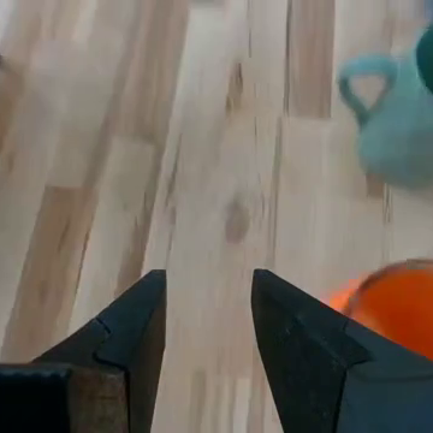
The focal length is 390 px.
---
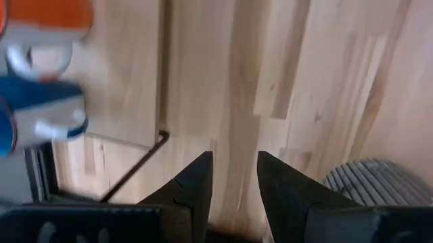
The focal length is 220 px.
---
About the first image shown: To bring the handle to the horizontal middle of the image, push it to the left.
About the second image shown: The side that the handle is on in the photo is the left.
